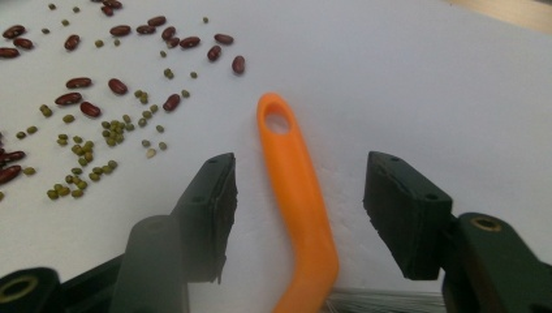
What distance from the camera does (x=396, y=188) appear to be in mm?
76

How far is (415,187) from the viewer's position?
0.074 m

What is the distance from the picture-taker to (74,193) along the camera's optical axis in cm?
15.1

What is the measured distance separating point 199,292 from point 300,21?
0.711ft

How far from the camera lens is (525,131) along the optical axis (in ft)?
0.590

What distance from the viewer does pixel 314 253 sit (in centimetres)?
12.9

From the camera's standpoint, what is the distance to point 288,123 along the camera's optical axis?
177 mm

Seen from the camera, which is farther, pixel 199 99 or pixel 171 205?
pixel 199 99

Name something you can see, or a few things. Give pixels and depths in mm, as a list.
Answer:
- beans (90, 110): 182 mm

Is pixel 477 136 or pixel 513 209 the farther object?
pixel 477 136

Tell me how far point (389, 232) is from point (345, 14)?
222 mm

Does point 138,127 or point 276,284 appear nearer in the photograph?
point 276,284

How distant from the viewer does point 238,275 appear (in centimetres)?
13.3

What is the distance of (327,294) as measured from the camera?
0.122m

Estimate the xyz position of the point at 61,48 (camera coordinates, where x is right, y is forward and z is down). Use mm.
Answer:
(-167, 220, -84)

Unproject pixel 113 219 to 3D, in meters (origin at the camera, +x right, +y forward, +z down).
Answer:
(-0.084, 0.147, 0.033)

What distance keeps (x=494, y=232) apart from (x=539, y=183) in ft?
0.471
